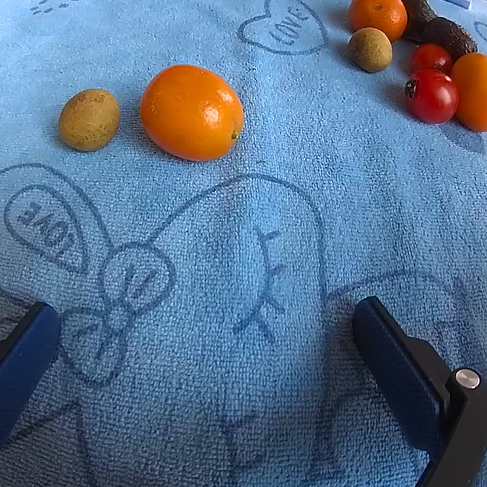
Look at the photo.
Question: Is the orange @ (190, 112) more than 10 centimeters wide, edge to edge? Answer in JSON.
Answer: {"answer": false}

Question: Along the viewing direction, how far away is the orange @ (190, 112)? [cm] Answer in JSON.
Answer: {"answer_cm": 12.7}

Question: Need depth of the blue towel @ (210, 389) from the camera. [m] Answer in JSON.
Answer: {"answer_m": 0.093}

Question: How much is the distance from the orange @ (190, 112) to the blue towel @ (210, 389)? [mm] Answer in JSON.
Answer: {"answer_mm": 93}

